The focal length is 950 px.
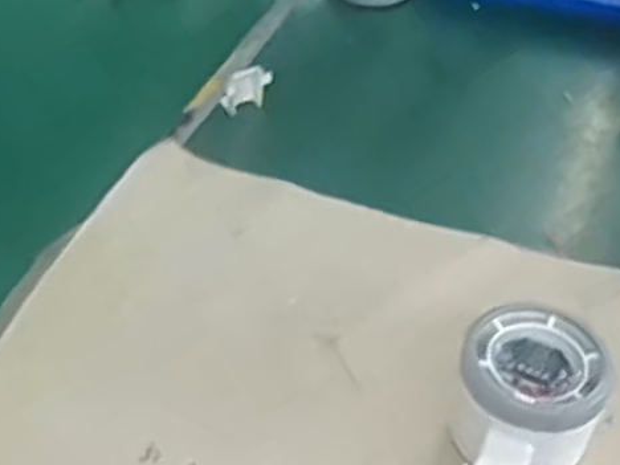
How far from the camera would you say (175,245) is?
484 mm

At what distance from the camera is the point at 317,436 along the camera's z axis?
0.406 metres

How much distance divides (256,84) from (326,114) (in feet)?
0.234

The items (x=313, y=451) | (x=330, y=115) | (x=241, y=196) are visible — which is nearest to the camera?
(x=313, y=451)

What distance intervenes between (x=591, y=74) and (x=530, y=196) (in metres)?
0.095

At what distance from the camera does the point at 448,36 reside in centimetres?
67.5

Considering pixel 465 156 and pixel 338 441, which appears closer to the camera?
pixel 338 441

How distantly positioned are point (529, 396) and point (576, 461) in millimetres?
54

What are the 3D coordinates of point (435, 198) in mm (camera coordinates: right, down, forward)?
(82, -22, 619)

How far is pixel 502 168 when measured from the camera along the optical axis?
24.27 inches

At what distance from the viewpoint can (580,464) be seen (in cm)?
39.5

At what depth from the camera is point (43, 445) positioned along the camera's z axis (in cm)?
39.2

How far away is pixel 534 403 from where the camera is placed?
35.9cm

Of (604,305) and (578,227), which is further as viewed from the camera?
(578,227)

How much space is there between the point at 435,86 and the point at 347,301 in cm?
23.0

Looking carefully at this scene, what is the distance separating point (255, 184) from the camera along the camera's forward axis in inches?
20.79

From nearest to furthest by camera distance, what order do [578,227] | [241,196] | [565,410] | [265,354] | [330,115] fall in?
[565,410], [265,354], [241,196], [578,227], [330,115]

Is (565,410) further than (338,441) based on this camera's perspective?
No

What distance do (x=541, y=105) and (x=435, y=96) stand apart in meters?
0.070

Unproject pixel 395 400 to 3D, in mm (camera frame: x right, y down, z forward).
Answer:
(38, 75, 417)

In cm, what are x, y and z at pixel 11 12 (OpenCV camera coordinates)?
(-31.6, -23.2, 101.4)

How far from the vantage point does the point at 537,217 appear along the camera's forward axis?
0.595 meters

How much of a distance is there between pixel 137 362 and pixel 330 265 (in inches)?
4.56
